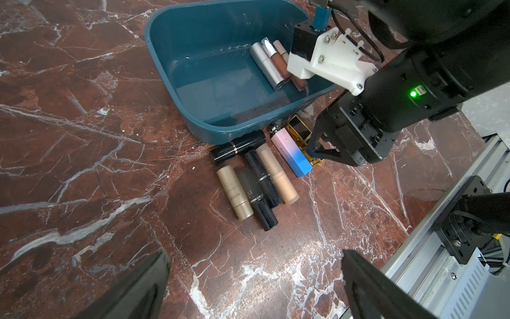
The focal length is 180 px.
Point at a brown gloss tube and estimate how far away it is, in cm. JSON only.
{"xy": [278, 59], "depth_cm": 29.9}
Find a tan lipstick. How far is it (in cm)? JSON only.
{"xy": [277, 174], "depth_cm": 24.0}
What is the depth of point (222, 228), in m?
0.216
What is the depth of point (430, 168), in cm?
36.3
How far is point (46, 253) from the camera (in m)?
0.166
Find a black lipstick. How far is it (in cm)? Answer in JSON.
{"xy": [237, 147], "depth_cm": 23.4}
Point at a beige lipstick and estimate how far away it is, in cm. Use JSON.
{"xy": [234, 193], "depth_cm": 21.6}
